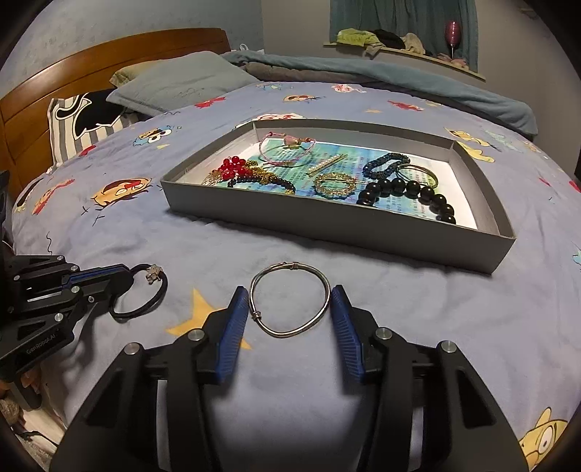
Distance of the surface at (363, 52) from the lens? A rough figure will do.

148 cm

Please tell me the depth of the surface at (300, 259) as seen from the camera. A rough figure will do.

14 cm

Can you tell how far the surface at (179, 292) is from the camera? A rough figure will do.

13 cm

